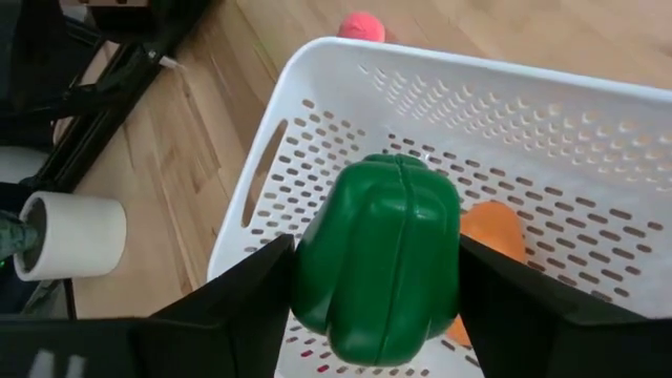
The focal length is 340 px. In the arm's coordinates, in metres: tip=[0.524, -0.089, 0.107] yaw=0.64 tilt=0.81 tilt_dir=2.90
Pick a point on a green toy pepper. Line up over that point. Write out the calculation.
Green toy pepper: at (378, 258)
Where the gripper would land: (375, 247)
Offset right in the picture ≈ 0.013 m
Offset up in the picture ≈ -0.005 m
Picture right, in the arm's axes = (cos(yaw), sin(yaw)) = (cos(0.64), sin(0.64)) = (0.802, 0.597)
Picture up, in the arm's axes = (-sin(yaw), cos(yaw)) = (-0.597, 0.802)
Move = offset right · picture right + offset up · picture up = 0.013 · (0.802, 0.597) + (-0.005) · (-0.597, 0.802) = (0.013, 0.004) m
New position = tip + move = (0.524, -0.089) + (0.013, 0.004) = (0.537, -0.085) m
Distance to move = √(0.013² + 0.004²) = 0.014 m
Lined up to begin with (within 0.02 m)? 0.014 < 0.02, so yes
